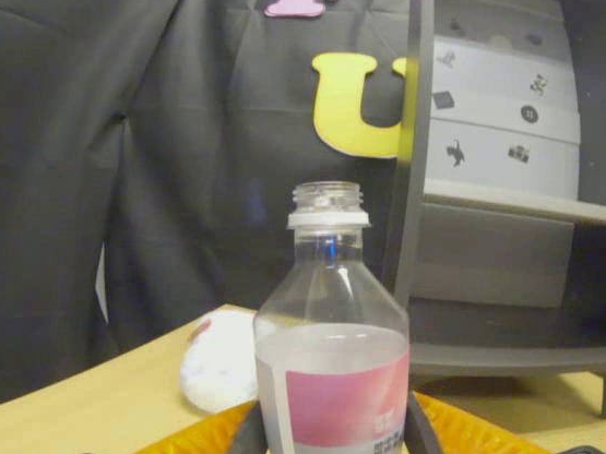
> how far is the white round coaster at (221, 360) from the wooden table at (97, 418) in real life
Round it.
I'd say 0.21 metres.
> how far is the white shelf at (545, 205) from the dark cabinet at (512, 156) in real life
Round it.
I'd say 0.34 metres.
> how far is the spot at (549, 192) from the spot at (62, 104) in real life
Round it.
I'd say 1.20 metres.
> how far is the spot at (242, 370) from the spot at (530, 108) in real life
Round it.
I'd say 0.77 metres.
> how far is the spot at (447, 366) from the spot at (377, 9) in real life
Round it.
I'd say 1.09 metres.
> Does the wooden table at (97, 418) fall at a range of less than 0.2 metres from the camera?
No
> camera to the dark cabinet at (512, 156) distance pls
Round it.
The camera is 0.60 metres from the dark cabinet at (512, 156).
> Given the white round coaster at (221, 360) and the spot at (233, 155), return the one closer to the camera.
Closer: the white round coaster at (221, 360)
